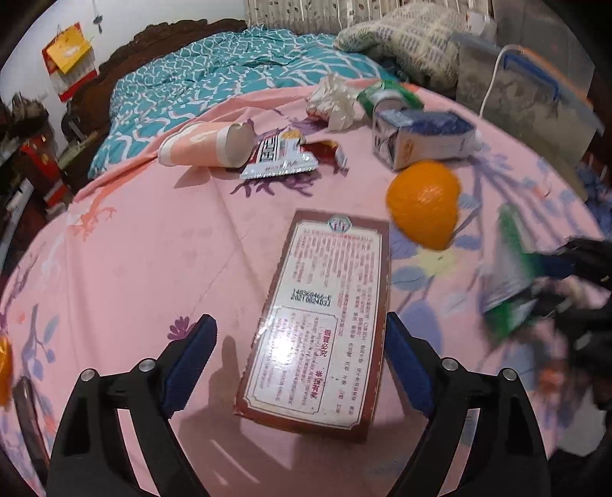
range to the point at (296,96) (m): 0.365
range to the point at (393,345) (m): 0.095
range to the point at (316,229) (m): 0.136
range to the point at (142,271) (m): 0.165
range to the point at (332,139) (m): 0.253
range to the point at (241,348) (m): 0.124
